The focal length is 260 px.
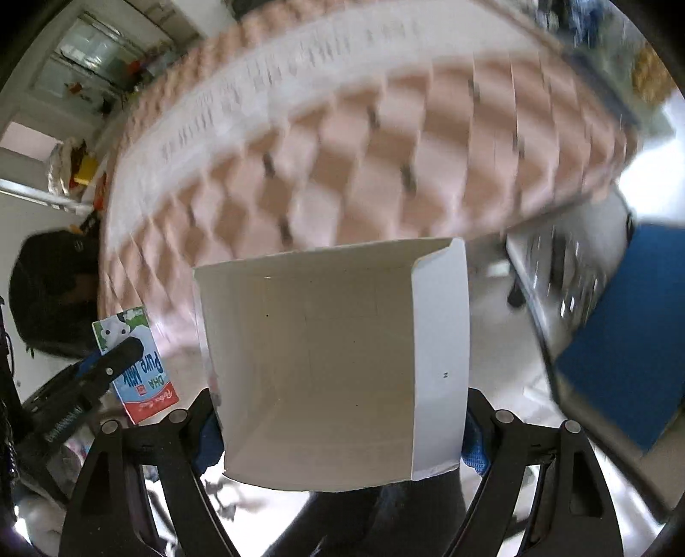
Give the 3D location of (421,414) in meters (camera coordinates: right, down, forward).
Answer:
(0.024, 0.037, 0.071)

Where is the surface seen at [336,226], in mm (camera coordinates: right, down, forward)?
(-3, -54, 216)

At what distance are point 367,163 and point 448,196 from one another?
77 mm

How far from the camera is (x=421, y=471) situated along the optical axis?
2.81 inches

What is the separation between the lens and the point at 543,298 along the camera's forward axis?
1.333 ft

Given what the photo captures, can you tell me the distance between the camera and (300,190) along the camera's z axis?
0.229 m

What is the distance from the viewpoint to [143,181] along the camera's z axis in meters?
0.324

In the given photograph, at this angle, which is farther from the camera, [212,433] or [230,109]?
[230,109]

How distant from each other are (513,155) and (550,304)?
0.375m

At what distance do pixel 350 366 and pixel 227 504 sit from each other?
65.49 inches

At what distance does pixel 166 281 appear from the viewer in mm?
273

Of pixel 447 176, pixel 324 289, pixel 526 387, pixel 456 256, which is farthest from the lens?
pixel 526 387

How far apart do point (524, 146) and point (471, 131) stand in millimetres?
54

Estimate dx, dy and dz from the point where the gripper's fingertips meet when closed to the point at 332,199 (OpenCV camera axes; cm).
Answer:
(-0.8, -11.6, 9.0)

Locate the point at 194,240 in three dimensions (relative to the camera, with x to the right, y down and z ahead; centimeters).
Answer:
(-16.6, -5.8, 26.3)

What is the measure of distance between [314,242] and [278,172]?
3.47 inches

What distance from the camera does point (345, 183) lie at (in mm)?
217

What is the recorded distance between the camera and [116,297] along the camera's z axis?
1.037ft

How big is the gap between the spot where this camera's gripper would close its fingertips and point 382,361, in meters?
0.026

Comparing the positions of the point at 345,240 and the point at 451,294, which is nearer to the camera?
the point at 451,294

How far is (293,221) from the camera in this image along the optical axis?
0.746 ft

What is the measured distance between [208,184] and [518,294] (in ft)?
3.198

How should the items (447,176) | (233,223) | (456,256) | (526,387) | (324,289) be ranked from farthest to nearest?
(526,387) > (233,223) > (447,176) > (324,289) > (456,256)

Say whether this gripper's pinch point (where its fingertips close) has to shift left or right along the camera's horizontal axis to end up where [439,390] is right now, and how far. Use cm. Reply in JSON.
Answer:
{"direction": "right", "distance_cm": 2.8}

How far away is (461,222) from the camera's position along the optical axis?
21.4 cm

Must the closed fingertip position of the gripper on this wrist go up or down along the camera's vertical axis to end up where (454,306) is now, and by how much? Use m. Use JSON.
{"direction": "up", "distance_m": 0.032}

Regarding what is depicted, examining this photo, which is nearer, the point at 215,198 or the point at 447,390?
the point at 447,390
